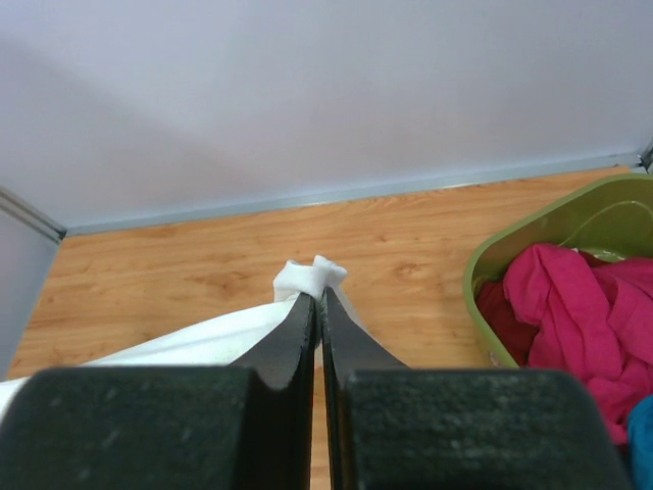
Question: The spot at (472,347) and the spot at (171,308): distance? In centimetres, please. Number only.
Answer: 50.6

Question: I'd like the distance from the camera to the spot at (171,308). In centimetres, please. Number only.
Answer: 70.7

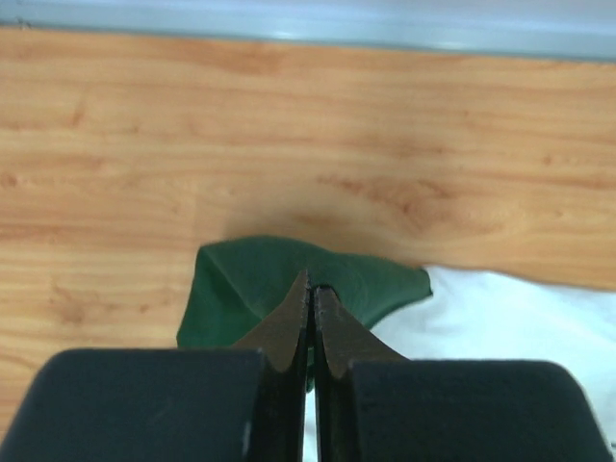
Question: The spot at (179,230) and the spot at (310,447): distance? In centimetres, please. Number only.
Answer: 31.7

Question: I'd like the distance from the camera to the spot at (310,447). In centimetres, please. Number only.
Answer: 7.5

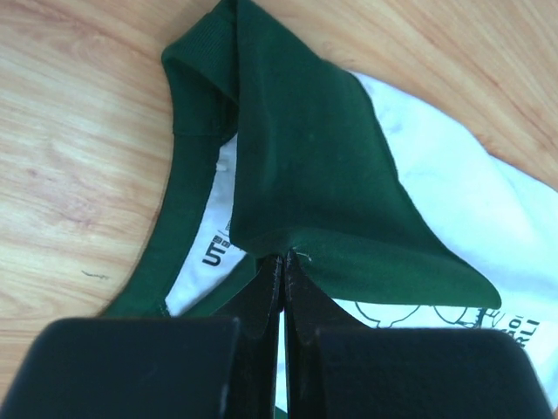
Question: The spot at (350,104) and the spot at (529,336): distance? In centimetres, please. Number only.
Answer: 37.8

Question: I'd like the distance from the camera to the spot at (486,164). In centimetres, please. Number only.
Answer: 25.9

